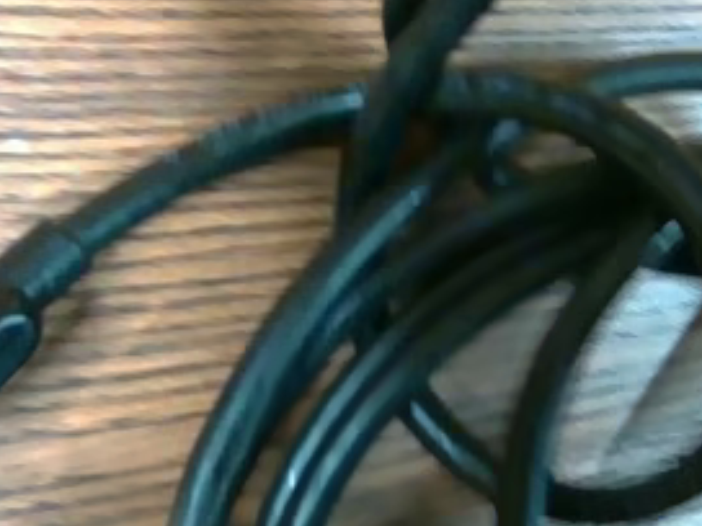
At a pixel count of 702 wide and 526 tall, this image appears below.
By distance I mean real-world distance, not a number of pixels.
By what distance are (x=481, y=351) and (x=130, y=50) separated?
0.06m

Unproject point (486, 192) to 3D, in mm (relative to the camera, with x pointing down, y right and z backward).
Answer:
(-9, 17, -103)

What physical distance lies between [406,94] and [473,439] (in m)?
0.05

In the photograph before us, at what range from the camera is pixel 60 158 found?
0.325ft

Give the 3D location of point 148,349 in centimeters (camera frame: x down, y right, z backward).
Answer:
(1.1, -2.5, -10.4)

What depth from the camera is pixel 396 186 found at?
0.326 ft

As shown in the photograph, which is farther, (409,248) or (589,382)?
(589,382)

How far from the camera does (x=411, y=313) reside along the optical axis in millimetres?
100

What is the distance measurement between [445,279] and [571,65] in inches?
1.54

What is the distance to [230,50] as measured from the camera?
10.4cm

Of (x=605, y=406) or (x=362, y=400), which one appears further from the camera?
(x=605, y=406)

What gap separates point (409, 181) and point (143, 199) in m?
0.03

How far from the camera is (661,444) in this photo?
13.2 centimetres

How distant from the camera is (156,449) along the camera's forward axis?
0.11 m

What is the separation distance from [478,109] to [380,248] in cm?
1.9

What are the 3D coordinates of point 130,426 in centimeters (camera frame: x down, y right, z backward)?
(2.0, -2.7, -10.5)

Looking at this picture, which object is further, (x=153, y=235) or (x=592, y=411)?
(x=592, y=411)

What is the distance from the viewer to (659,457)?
13.2 centimetres

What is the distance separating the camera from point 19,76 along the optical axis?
97 mm

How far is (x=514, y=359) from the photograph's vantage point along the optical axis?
0.398 feet

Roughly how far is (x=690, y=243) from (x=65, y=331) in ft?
0.24
